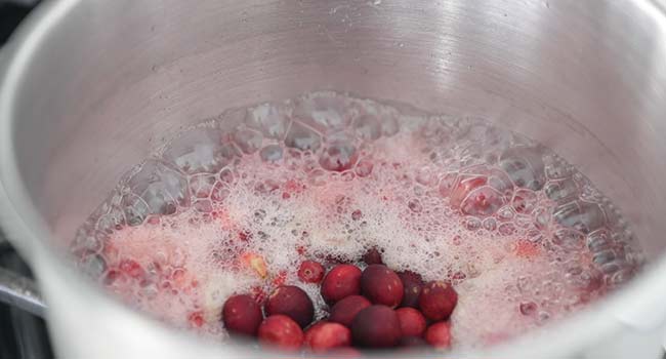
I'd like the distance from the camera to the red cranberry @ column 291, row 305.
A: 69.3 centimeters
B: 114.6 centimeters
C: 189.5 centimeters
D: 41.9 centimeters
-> D
